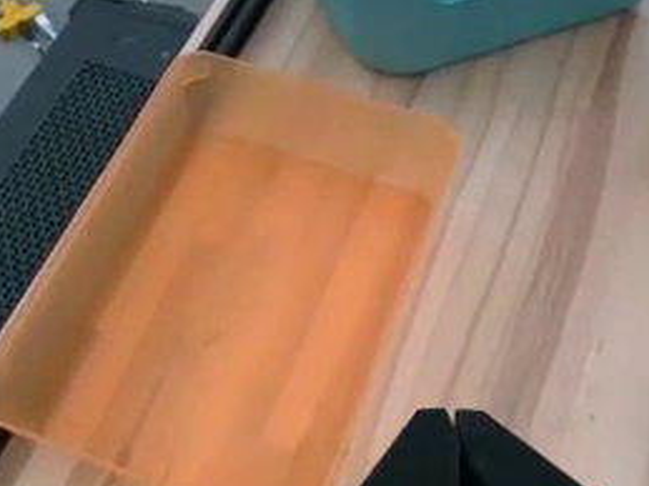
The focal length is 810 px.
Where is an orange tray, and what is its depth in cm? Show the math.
Position in the image: (191, 344)
Endpoints: (133, 482), (300, 82)
Size in pixels = √((300 - 133)² + (482 - 82)²) = 433 px
Physical size ≈ 26.0 cm
Distance = focal length × physical size / size in pixels = 810 × 26.0 / 433 = 48.6 cm
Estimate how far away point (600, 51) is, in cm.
59.2
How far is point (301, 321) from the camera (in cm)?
49.4
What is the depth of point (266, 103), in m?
0.522
